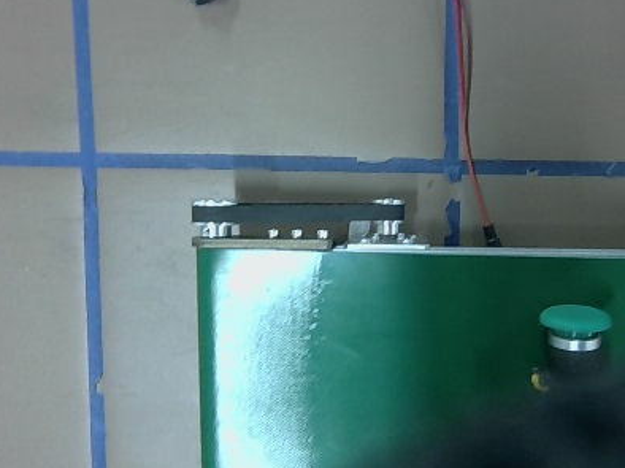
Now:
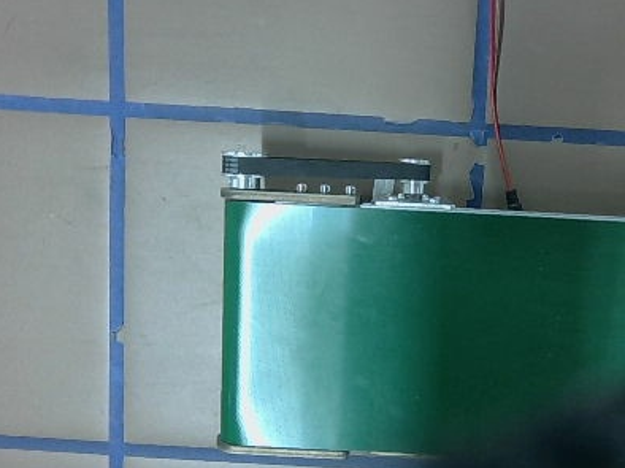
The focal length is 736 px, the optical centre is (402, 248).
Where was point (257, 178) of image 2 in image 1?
[228, 226]
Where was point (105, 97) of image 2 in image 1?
[76, 149]
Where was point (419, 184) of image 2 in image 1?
[394, 224]
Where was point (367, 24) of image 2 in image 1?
[336, 65]
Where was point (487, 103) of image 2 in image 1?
[460, 139]
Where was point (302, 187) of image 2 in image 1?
[273, 233]
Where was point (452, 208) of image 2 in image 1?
[427, 248]
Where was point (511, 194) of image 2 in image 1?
[489, 229]
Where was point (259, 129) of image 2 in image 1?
[232, 174]
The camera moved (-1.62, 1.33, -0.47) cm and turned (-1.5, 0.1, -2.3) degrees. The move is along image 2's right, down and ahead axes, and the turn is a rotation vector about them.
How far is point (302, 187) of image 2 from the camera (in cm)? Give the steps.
In image 1: (273, 233)
Lens distortion: small
With the camera's turn undone = (273, 233) rotated by (1.5, -0.1, 2.3) degrees = (273, 209)
Parallax in x = 273 − 302 = -29 px
Pixels from centre = 273 − 402 = -129 px
Depth = (focal length × move right − pixels from centre × move ahead) / parallax = (736 × (-1.62) − (-129) × (-0.47)) / (-29) = (-1192.32 − 60.63) / (-29) = -1252.95 / (-29) = 43.2 cm
